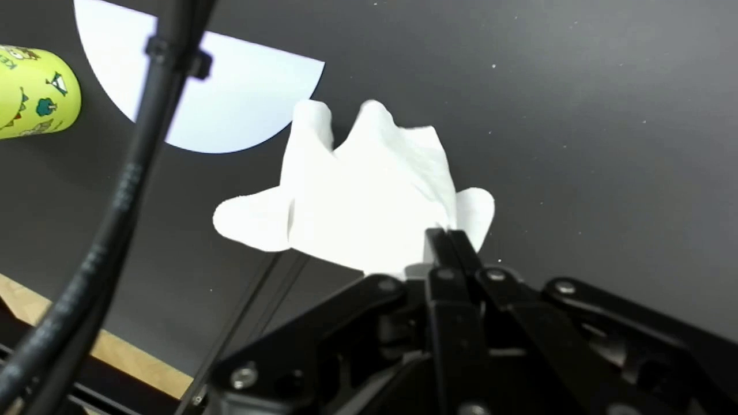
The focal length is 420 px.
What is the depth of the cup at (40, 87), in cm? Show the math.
Physical span ≈ 8.4 cm
Edge pixels: (40, 49), (40, 133)
Apparent span = 133 − 49 = 84 px
Distance from the camera = focal length × physical span ÷ apparent span = 420 × 8.4 ÷ 84 = 42.0 cm
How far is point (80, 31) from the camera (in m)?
0.43
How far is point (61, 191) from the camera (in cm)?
48.7
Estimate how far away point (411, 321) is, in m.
0.12
